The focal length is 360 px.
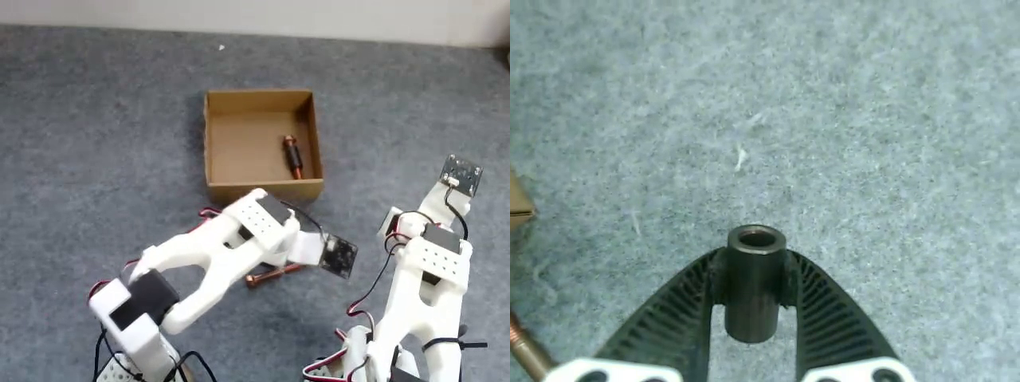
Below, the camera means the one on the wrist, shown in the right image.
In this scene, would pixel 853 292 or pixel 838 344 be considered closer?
pixel 838 344

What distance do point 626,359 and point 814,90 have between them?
132 mm

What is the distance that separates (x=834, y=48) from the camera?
6.56 inches

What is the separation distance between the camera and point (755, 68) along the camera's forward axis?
0.552ft

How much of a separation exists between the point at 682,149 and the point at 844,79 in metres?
0.08

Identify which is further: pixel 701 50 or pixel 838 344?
pixel 701 50

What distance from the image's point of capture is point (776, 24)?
168 millimetres

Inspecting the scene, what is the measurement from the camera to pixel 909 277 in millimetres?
163

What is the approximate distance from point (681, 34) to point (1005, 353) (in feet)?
0.68

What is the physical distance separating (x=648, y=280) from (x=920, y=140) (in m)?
0.14

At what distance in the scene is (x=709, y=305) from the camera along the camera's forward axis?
10.2 centimetres

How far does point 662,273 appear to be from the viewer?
0.553ft

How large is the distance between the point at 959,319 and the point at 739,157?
4.86 inches

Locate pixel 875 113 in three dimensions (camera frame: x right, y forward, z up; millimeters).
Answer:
(46, 165, 36)

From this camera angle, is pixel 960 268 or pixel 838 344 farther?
pixel 960 268

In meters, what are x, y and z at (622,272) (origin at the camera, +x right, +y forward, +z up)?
(-0.071, 0.170, -0.038)

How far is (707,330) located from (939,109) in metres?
0.14

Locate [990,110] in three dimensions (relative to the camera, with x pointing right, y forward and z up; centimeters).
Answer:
(9.7, 16.2, 3.6)

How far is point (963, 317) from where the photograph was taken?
161mm

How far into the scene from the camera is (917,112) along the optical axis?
0.16 m

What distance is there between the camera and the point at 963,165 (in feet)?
0.53
